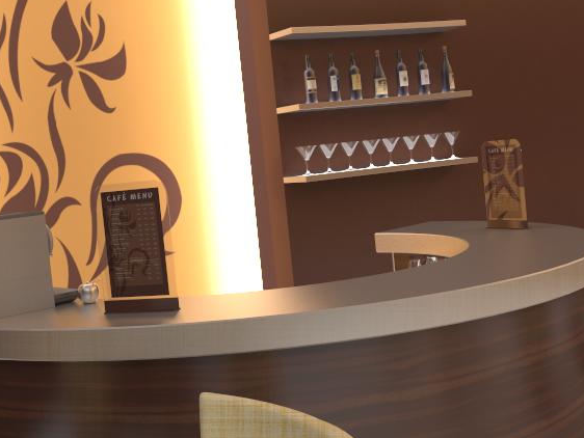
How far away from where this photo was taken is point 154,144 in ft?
19.4

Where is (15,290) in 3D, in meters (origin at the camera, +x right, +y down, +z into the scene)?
(-0.94, 0.24, 3.07)

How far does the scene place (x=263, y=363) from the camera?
269 centimetres

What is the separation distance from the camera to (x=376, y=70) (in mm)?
5786

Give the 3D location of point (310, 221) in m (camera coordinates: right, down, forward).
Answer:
(0.11, 0.02, 5.72)

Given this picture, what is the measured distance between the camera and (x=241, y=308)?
2795 millimetres

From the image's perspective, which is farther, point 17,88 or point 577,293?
point 17,88

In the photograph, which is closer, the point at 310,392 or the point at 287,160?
the point at 310,392

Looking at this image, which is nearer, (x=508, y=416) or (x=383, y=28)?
(x=508, y=416)

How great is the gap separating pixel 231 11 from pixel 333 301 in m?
3.94

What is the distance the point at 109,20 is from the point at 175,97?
2.17 feet

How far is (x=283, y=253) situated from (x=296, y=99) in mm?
956

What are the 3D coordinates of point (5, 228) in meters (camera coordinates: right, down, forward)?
(-0.97, 0.03, 3.05)

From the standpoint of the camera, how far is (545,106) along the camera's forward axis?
21.0 feet

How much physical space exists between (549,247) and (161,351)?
166 centimetres

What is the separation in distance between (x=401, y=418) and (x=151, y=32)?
3.80 meters

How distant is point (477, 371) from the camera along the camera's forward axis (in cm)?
290

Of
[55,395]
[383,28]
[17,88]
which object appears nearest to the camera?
[55,395]

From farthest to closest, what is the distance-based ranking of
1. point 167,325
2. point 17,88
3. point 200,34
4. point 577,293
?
1. point 200,34
2. point 17,88
3. point 577,293
4. point 167,325

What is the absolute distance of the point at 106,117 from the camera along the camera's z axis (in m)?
5.68

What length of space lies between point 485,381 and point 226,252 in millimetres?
3520

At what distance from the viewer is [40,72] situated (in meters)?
5.39

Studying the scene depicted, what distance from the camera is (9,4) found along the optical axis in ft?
17.3
